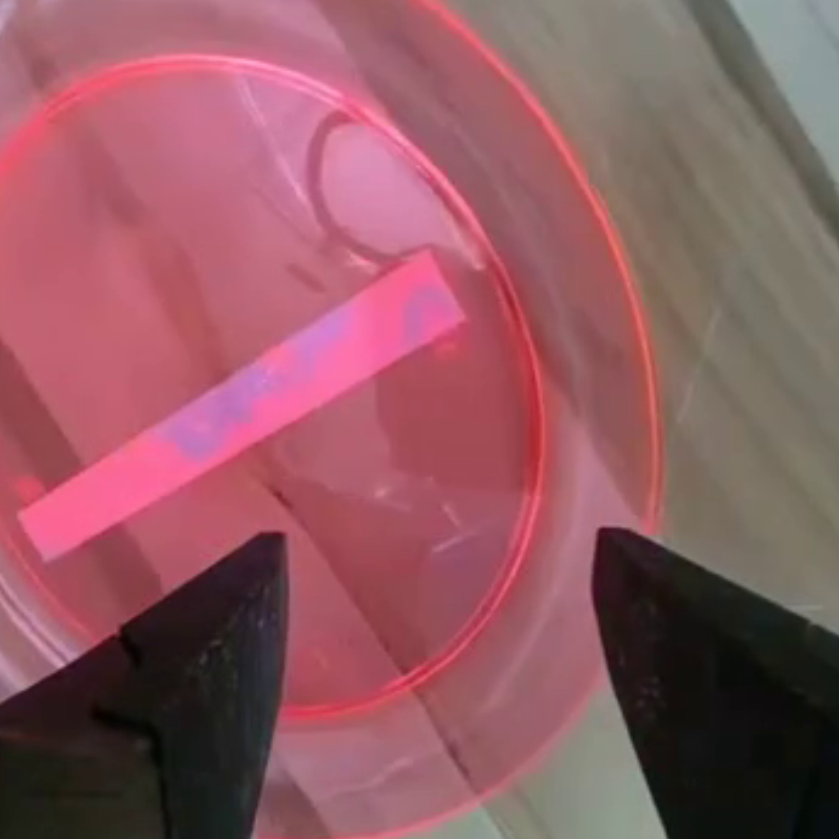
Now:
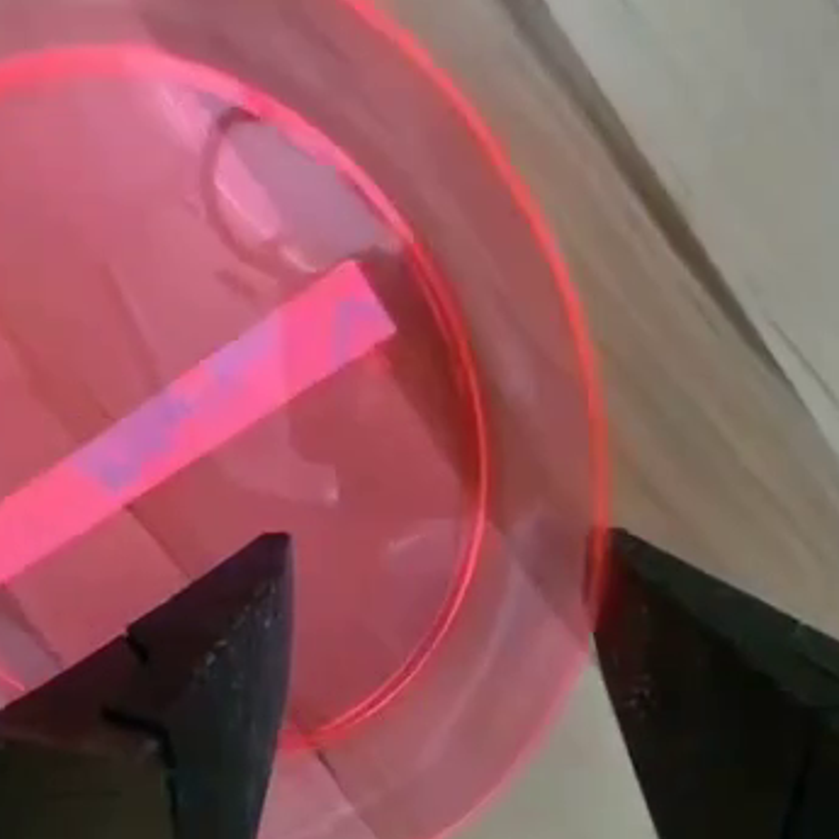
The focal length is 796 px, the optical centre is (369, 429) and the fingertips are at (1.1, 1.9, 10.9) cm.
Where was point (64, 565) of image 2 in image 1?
[144, 526]
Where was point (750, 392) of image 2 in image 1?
out of view
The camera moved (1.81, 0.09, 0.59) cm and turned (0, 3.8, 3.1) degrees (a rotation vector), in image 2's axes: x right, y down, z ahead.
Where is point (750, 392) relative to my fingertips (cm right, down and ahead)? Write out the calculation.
Match in image 1: out of view, so can't triangulate
Estimated depth ~ 10.3 cm
Right of the camera = (x - centre x) * depth / focal length = (750 - 369) * 10.3 / 796 = 4.9 cm
Down from the camera = (y - centre y) * depth / focal length = (392 - 429) * 10.3 / 796 = -0.5 cm
Offset = (right, down, depth) - fingertips = (4.9, -0.5, 10.3) - (1.1, 1.9, 10.9) = (3.8, -2.4, -0.6) cm
Between the fingers? no
